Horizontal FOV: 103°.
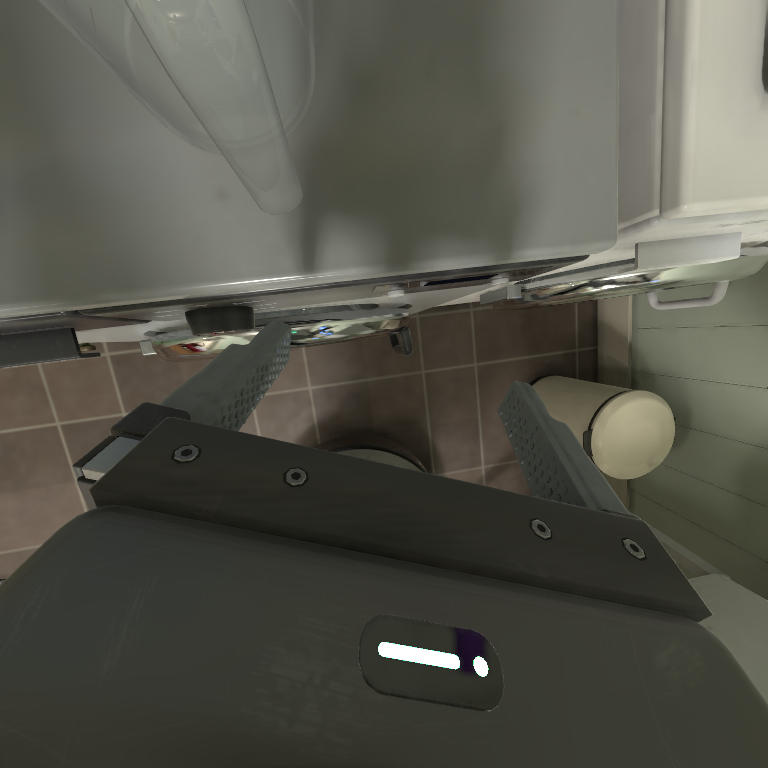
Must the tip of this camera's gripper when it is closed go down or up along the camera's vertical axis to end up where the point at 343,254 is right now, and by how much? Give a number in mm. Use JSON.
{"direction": "up", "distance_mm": 76}

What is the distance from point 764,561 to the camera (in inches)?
29.89

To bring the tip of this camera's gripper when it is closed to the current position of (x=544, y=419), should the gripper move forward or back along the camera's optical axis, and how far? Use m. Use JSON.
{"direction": "back", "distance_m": 0.028}

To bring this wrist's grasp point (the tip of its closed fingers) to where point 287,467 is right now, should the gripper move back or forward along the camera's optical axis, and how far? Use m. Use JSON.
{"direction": "back", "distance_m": 0.093}

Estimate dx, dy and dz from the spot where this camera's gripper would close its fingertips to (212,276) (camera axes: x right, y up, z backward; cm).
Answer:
(-11.4, 5.9, -3.4)

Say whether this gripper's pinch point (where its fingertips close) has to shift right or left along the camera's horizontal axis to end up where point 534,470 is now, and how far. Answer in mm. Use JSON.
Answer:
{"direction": "right", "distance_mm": 50}

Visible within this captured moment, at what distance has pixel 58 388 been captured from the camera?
0.95 meters

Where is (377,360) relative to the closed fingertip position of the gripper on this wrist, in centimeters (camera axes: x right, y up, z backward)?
(-3.1, 7.5, -90.9)

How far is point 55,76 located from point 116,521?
0.26 metres

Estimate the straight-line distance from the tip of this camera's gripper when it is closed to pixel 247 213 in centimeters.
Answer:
13.6

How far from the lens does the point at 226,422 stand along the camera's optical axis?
0.307ft

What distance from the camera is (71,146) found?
0.17m

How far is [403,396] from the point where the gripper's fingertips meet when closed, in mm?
944

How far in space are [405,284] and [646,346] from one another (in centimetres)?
111.1

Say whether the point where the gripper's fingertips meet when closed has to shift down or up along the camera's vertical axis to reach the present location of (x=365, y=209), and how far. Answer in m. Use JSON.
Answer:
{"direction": "up", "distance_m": 0.103}

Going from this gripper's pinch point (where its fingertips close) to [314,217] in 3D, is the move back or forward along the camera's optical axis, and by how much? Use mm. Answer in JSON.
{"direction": "forward", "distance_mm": 36}

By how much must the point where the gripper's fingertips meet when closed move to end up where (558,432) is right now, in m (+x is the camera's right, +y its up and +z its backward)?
(0.059, -0.026, 0.035)

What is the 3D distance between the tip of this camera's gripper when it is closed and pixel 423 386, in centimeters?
95.4

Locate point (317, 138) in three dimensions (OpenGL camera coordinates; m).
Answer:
(-0.040, 0.147, -0.182)

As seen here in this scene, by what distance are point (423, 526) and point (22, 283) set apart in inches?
10.26
